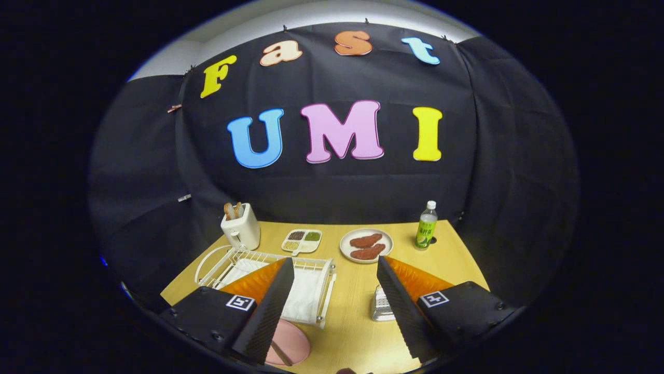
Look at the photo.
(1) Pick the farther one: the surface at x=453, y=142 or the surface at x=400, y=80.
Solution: The surface at x=453, y=142
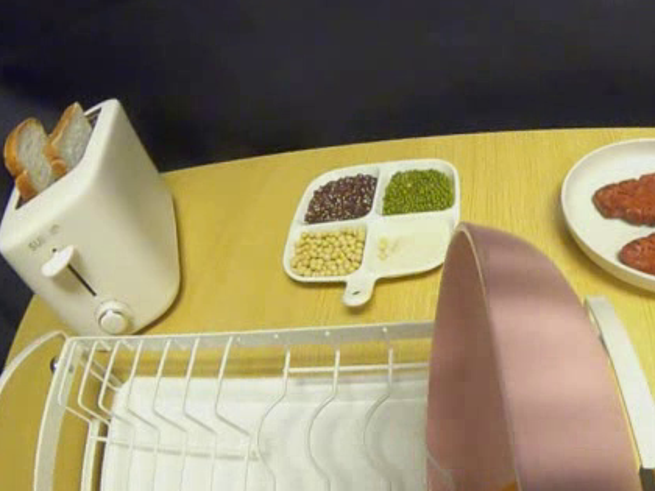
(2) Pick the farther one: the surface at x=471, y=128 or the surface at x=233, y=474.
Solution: The surface at x=471, y=128
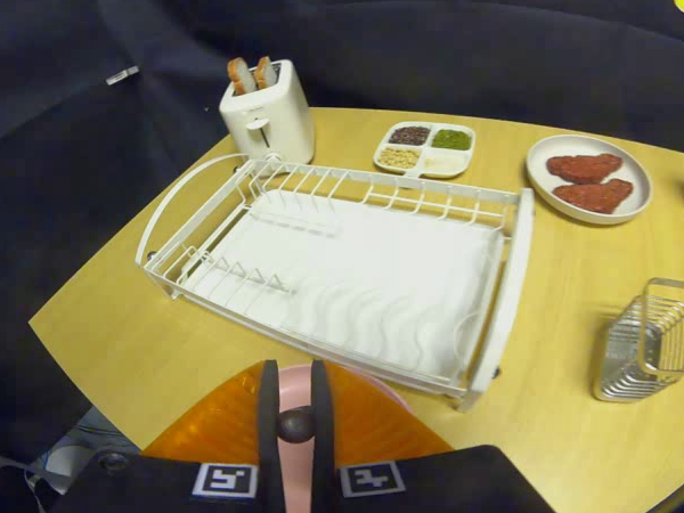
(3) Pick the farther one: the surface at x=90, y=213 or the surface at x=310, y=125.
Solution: The surface at x=90, y=213
